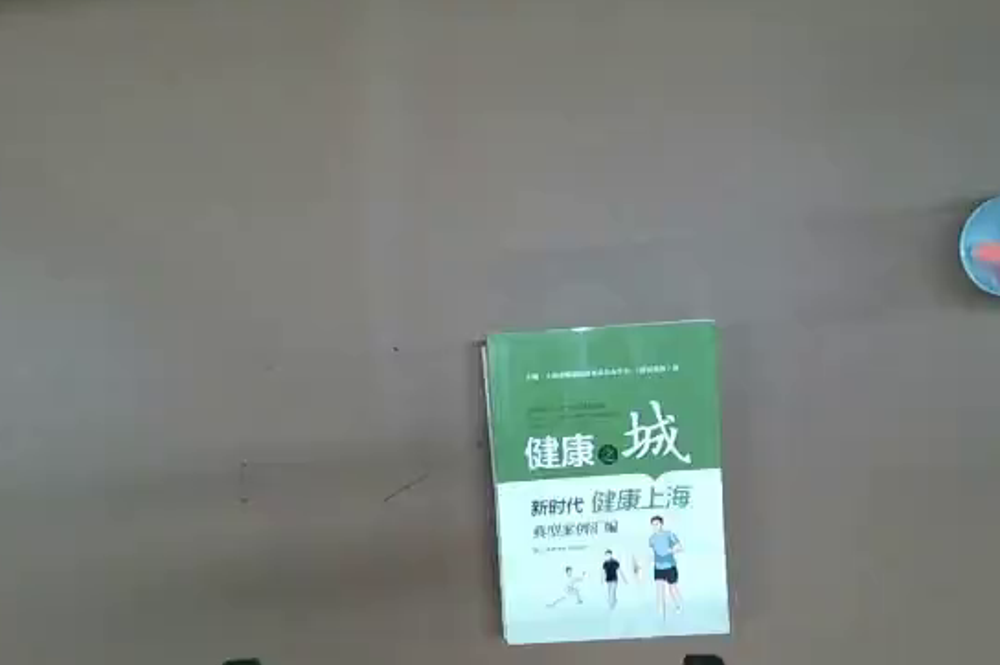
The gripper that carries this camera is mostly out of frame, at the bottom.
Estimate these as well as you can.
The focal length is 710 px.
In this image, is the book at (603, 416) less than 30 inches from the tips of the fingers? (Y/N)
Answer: Y
